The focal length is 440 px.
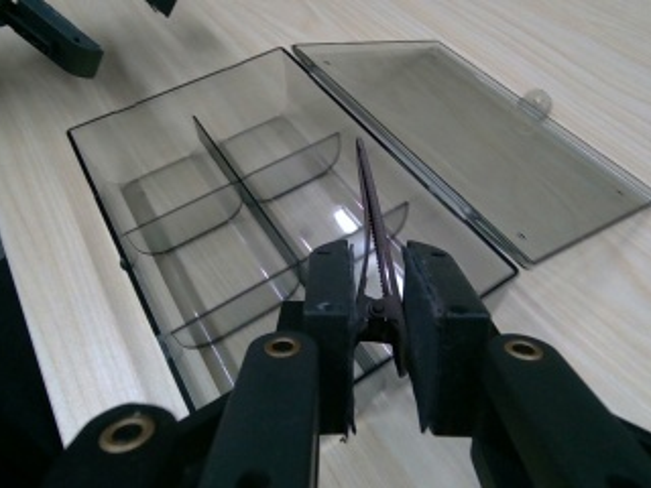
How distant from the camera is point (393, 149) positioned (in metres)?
0.201

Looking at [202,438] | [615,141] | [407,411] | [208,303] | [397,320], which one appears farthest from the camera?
[615,141]

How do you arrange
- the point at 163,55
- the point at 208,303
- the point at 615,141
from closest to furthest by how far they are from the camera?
1. the point at 208,303
2. the point at 615,141
3. the point at 163,55

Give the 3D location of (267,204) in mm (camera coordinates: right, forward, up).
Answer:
(-31, 242, 22)

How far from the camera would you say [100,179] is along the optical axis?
240 mm

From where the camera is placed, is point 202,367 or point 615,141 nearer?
point 202,367

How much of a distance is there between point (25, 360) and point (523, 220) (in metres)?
0.302

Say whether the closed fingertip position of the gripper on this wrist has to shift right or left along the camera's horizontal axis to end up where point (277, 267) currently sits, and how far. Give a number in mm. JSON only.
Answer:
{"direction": "left", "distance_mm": 34}

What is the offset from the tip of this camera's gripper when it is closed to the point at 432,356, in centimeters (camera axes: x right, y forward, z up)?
(0.7, -3.9, -1.2)

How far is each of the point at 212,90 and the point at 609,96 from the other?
0.818 ft

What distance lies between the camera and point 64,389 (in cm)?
19.2

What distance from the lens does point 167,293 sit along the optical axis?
0.214 m

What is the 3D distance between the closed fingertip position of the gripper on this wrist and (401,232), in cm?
11.6

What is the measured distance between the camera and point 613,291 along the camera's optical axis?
20.4 centimetres

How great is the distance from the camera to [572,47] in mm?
313

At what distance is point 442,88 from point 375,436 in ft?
0.733

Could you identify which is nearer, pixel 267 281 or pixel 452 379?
pixel 452 379

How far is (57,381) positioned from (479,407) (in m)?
0.189

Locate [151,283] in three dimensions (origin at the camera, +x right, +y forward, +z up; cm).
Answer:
(-8.5, 21.8, -2.0)

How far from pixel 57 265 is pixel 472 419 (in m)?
0.224

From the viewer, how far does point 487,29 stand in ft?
1.086

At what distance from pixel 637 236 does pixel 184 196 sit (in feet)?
0.789

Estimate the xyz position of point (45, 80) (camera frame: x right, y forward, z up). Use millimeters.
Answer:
(-201, 319, 118)

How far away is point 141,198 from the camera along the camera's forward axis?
0.249 metres

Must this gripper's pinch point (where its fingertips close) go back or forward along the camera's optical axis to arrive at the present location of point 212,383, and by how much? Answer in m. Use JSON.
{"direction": "forward", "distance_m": 0.076}

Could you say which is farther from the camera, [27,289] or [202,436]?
[27,289]

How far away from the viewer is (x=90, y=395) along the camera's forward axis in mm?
190
